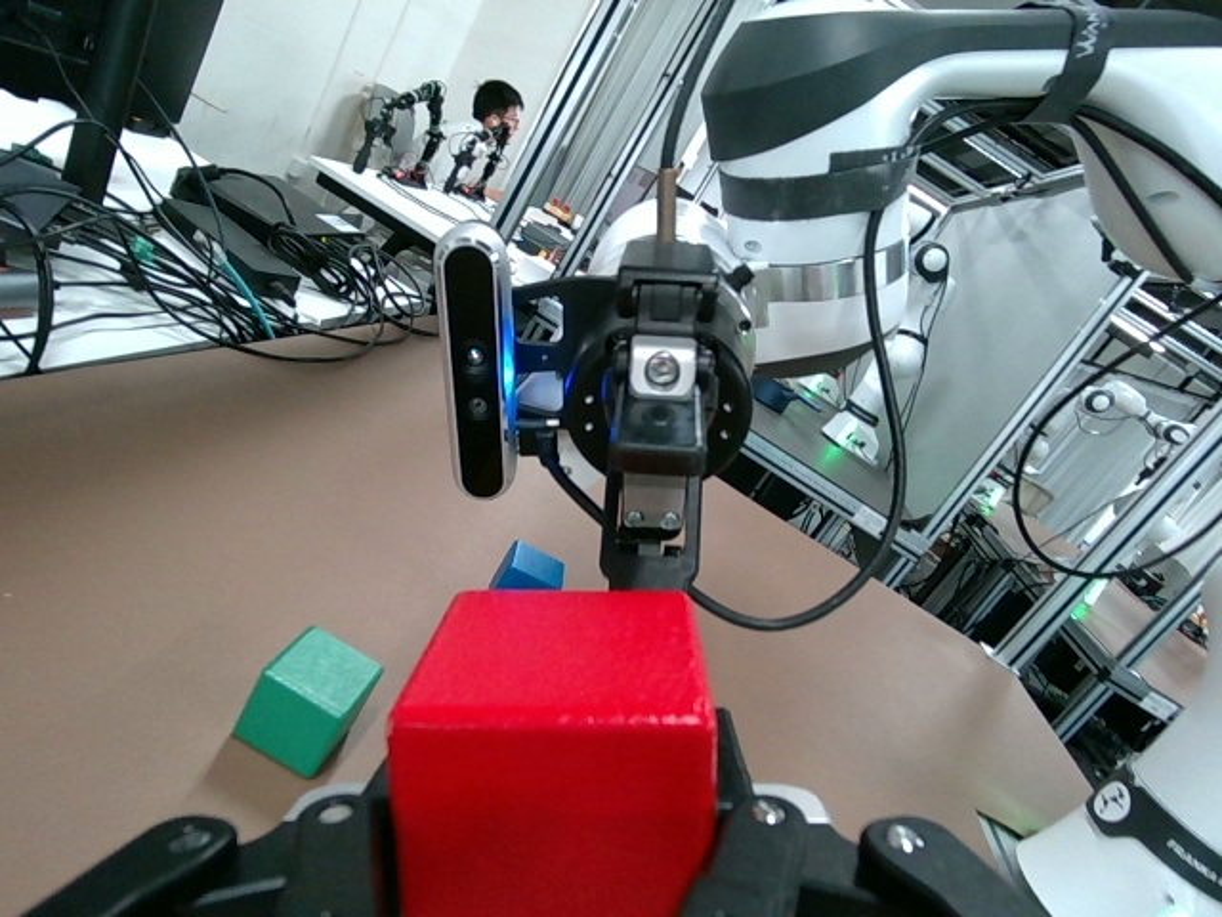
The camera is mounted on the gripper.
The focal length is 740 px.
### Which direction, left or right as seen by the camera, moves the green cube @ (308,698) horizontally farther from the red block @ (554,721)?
Left

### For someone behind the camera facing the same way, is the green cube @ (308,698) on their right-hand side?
No

